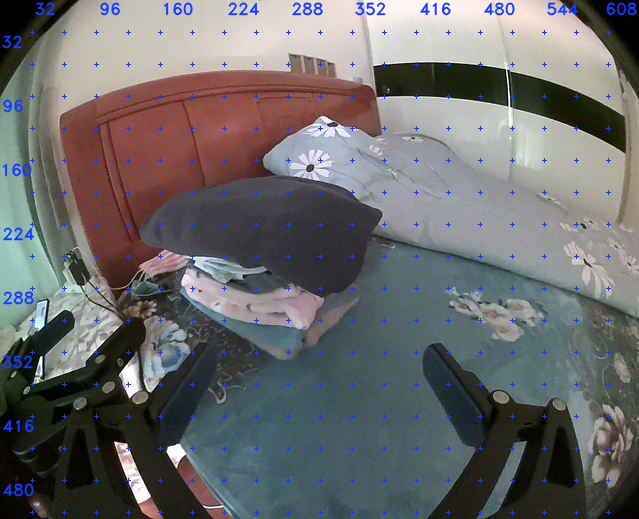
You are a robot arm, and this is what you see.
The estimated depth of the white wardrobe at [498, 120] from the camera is 1.064 m.
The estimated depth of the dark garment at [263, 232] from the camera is 0.268 m.
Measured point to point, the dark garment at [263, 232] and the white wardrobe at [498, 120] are 1.814 m apart.
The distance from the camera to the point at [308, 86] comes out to 0.932 m.
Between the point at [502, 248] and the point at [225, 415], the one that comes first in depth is the point at [225, 415].
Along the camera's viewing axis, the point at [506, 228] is 0.548 m out.
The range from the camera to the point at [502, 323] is 0.365 m.
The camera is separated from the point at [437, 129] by 1.402 m.
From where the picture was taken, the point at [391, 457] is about 0.222 m away.
